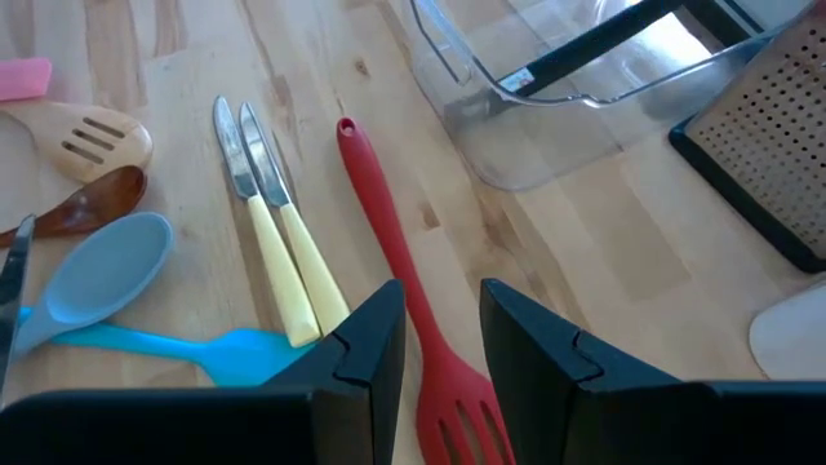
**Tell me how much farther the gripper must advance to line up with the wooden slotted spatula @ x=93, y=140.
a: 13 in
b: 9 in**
b

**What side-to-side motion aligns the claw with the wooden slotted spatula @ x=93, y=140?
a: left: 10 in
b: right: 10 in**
a

